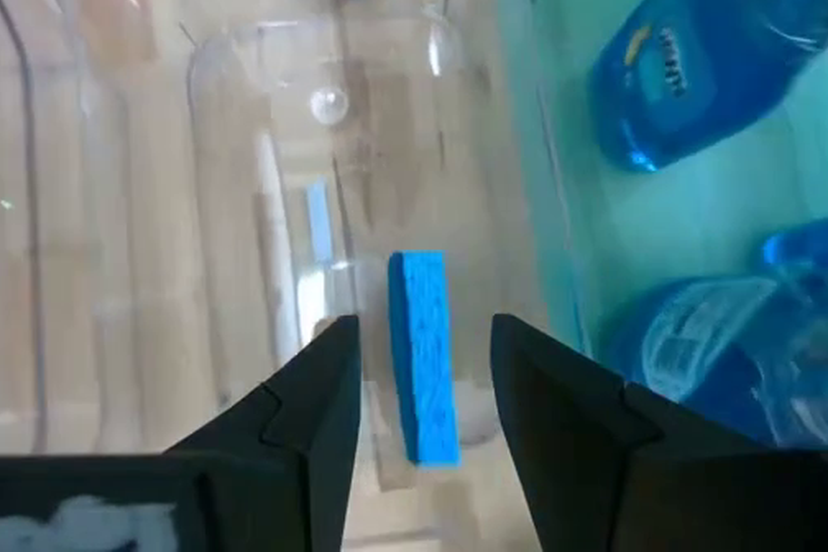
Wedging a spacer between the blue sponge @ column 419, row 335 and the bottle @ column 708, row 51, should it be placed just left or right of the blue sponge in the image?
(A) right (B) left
(A)
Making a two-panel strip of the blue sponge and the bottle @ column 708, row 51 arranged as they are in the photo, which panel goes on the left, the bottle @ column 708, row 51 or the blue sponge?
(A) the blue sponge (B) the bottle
(A)
